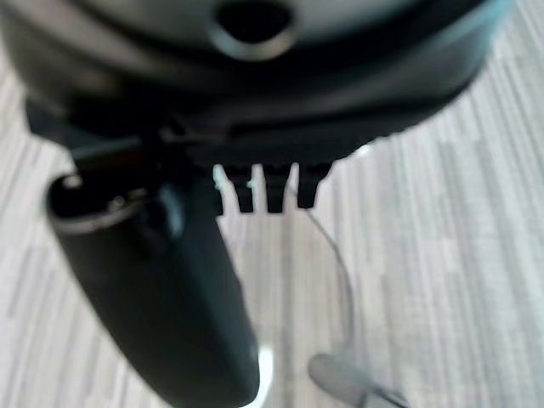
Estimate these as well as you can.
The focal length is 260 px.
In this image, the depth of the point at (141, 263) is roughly 6.2 cm.
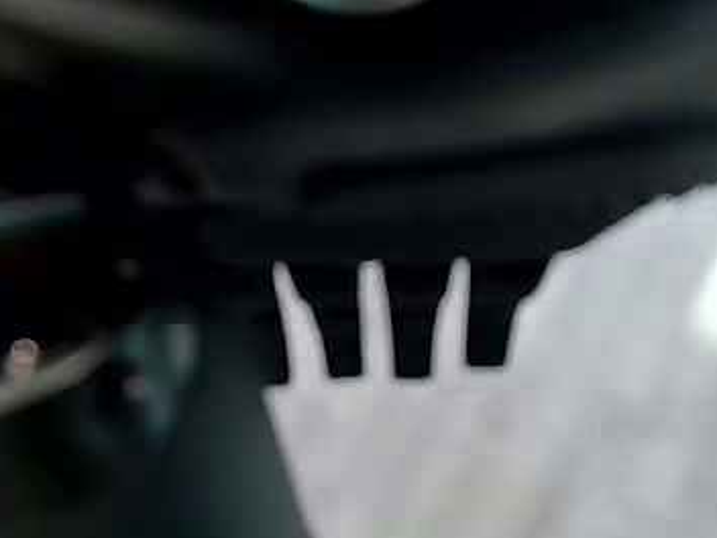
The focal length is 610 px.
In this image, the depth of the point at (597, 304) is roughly 62.4 cm.
